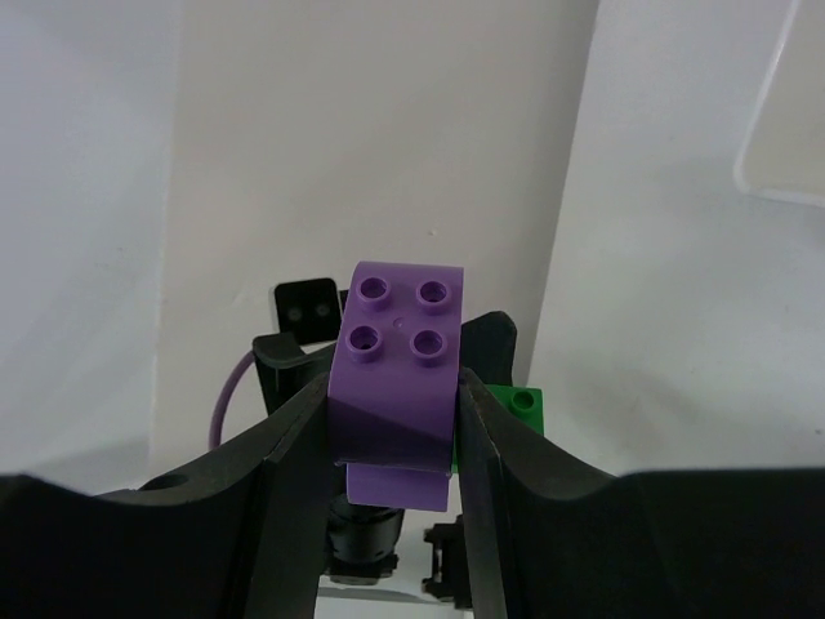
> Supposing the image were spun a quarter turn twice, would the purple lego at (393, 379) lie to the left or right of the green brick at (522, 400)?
right
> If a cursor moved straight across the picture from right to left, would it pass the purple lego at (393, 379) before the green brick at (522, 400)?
no
